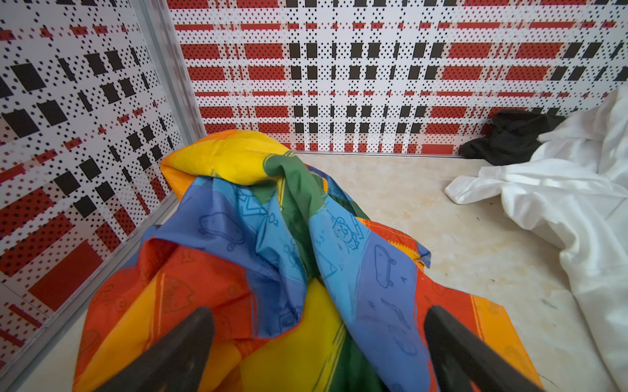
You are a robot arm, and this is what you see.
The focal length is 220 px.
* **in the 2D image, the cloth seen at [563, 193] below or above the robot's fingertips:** Above
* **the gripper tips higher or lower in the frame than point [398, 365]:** Higher
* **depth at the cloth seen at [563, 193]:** 23.3 centimetres
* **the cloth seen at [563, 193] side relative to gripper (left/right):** Right
